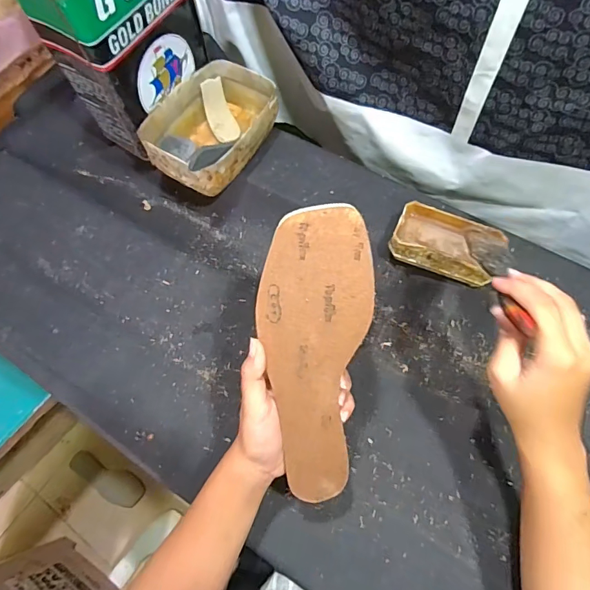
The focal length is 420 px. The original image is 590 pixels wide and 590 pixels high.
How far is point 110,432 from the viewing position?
17.99 inches

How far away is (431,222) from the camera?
0.531 m

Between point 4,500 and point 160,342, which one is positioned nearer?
point 160,342

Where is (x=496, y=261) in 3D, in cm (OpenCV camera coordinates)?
(17.0, -2.8, 35.7)

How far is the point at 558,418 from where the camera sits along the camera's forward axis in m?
0.301

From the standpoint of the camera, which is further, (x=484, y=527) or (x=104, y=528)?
(x=104, y=528)

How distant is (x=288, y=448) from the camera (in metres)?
0.339

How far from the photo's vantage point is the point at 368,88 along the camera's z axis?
0.684m

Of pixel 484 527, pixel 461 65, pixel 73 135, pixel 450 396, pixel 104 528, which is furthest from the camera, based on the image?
pixel 104 528

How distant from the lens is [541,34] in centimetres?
49.6

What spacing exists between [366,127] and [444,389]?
472 millimetres

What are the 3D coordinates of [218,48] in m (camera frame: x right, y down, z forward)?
(-0.140, -0.452, 0.774)

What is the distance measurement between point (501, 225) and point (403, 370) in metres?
0.429

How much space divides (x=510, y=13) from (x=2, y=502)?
1.601 meters

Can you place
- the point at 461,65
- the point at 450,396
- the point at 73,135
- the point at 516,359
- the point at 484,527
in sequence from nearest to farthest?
the point at 516,359 → the point at 484,527 → the point at 450,396 → the point at 461,65 → the point at 73,135

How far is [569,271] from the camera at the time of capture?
1.671 feet

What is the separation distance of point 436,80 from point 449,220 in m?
0.247

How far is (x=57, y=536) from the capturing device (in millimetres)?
1162

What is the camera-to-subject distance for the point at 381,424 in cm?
45.0

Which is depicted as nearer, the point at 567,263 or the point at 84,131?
the point at 567,263

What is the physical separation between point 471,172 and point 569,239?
23.8 cm

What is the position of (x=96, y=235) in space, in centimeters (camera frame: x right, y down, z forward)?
(-26.4, -7.9, 56.2)

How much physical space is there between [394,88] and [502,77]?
166 millimetres
